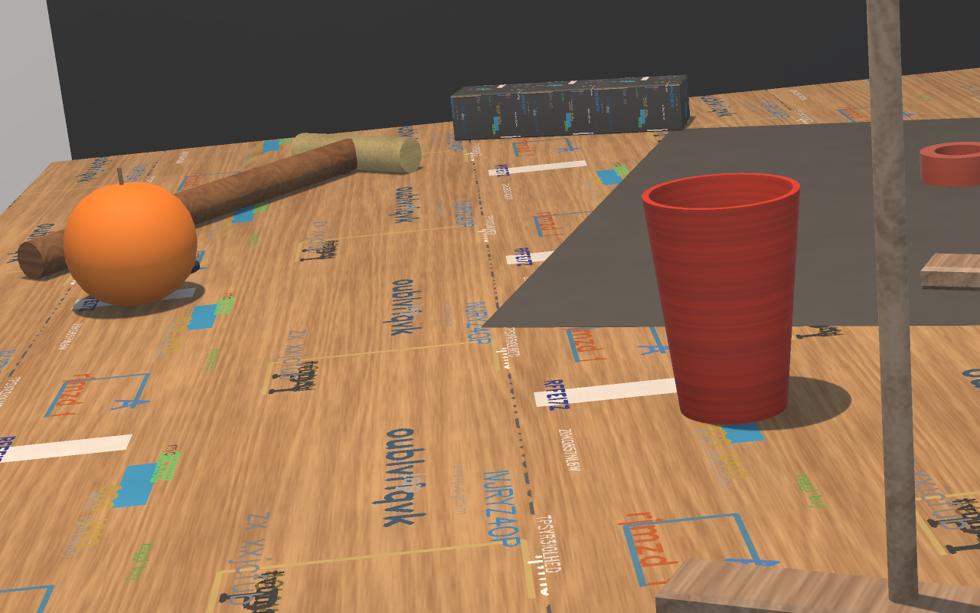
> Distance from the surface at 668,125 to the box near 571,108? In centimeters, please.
7.9
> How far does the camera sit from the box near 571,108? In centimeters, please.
145.0
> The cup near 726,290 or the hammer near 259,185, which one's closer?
cup
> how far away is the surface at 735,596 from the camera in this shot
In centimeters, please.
59.7
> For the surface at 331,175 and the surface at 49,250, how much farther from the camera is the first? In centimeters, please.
21.7
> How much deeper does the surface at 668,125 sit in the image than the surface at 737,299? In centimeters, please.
67.0
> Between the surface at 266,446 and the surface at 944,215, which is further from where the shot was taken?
surface at 944,215
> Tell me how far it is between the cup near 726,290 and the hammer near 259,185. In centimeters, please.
60.9
